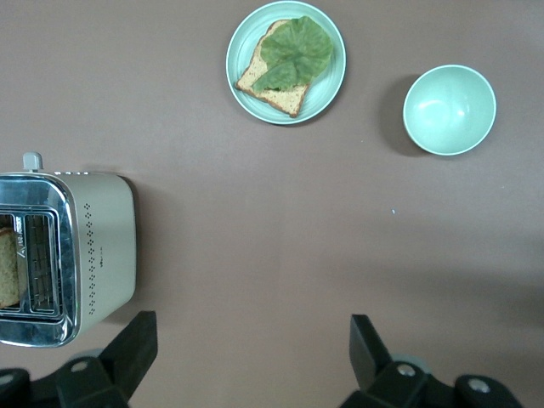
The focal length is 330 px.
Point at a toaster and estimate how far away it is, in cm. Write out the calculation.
Position in the image: (69, 227)
Edges: (68, 172), (68, 342)
Size in pixels = 342 - 172 = 170 px
Physical size ≈ 25.1 cm
Distance = focal length * physical size / size in pixels = 330 * 25.1 / 170 = 48.7 cm
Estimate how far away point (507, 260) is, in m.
0.563
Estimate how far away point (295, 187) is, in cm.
58.8
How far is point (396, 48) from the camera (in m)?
0.551
